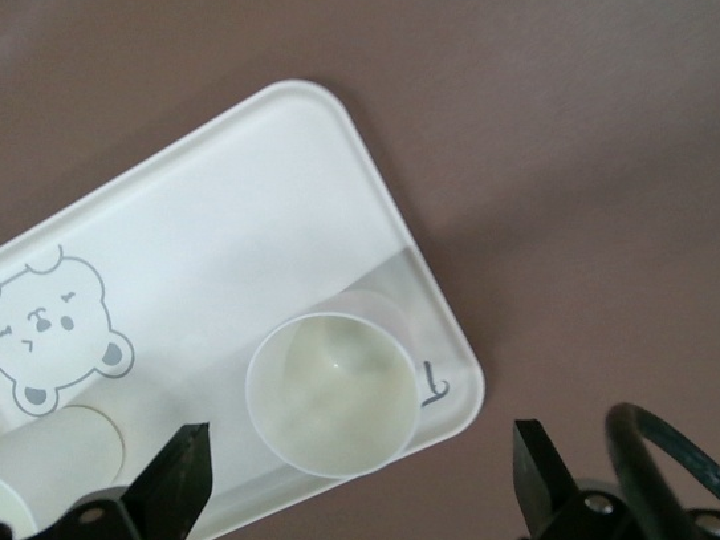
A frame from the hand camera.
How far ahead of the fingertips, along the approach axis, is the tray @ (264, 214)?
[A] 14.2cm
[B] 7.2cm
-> [A]
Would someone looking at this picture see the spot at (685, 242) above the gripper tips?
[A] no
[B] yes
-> [B]
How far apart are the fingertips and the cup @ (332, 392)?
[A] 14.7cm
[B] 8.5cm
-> [A]
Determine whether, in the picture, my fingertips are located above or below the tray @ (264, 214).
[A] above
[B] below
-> [B]
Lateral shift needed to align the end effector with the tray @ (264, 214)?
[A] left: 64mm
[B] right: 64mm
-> [A]
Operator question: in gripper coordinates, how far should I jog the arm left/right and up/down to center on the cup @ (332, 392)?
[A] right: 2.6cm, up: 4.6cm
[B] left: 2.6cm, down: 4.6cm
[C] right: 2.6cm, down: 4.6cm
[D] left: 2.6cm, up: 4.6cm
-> [B]
